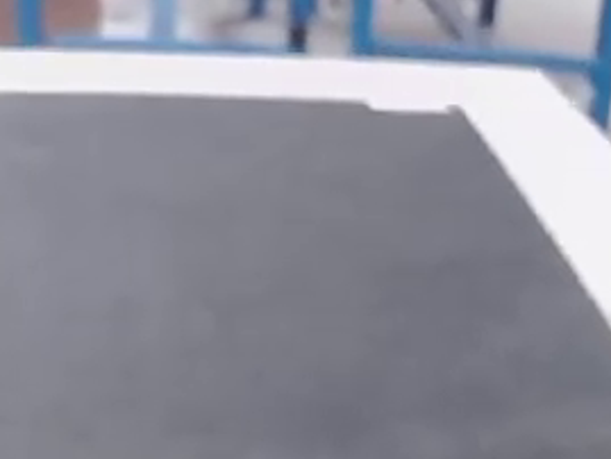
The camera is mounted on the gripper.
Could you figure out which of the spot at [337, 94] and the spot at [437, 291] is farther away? The spot at [337, 94]
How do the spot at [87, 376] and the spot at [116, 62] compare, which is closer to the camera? The spot at [87, 376]
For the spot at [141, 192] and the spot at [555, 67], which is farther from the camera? The spot at [555, 67]
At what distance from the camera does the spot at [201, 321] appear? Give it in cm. 62.8 centimetres
